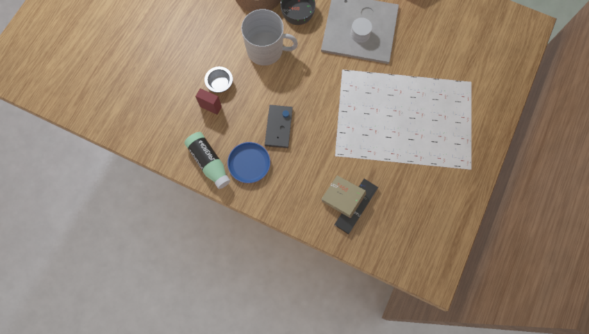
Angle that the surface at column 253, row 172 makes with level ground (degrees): 0
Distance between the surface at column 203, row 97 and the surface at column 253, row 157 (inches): 6.6
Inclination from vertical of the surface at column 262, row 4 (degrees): 1
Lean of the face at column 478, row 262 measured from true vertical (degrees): 0
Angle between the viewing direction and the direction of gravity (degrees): 16
